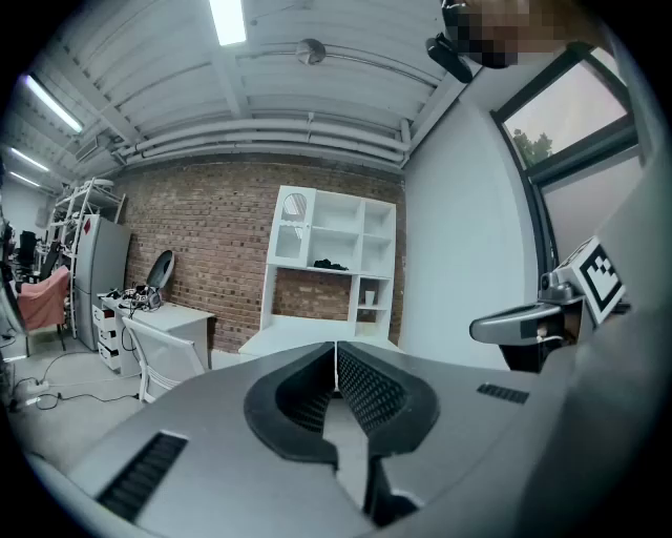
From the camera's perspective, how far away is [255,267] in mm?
1411

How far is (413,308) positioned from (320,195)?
135.7cm

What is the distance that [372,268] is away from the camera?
4.761ft

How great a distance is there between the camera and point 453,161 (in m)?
1.001

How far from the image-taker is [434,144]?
1206 millimetres

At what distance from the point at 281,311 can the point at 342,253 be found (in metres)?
0.787

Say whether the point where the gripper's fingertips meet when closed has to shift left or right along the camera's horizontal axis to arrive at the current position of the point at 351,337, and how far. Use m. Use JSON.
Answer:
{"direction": "right", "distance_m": 0.112}

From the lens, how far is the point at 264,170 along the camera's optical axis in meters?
1.515

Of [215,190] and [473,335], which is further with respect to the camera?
[215,190]

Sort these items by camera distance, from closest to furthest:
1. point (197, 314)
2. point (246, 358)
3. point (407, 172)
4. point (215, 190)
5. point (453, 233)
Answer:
point (246, 358)
point (453, 233)
point (197, 314)
point (215, 190)
point (407, 172)

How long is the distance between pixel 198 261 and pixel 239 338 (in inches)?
35.04

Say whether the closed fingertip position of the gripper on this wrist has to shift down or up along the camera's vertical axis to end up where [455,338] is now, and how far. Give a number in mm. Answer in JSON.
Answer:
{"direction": "down", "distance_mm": 462}

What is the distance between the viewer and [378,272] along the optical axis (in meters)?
1.444

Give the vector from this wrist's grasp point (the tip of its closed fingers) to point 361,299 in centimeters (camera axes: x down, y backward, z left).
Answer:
(25.5, -127.8, -22.3)

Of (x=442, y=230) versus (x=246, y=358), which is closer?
(x=246, y=358)

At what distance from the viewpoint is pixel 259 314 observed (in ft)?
4.521

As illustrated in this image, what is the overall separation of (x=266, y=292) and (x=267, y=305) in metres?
0.127

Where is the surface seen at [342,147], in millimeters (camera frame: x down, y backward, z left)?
(-1200, -1394, -71)

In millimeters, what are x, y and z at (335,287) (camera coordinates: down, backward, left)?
(209, -1502, 4)

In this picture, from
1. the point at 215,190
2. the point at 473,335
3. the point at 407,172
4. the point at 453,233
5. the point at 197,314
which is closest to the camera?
the point at 473,335

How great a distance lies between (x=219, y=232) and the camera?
1.384 metres

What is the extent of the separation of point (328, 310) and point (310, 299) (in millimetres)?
197

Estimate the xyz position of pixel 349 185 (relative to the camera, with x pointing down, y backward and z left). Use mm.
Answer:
(-885, -1637, -146)

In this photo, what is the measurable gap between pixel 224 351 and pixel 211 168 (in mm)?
2051

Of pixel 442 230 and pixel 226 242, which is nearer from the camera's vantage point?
pixel 442 230

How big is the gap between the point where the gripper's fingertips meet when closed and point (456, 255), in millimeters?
1261

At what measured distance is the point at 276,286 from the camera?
1.421 m
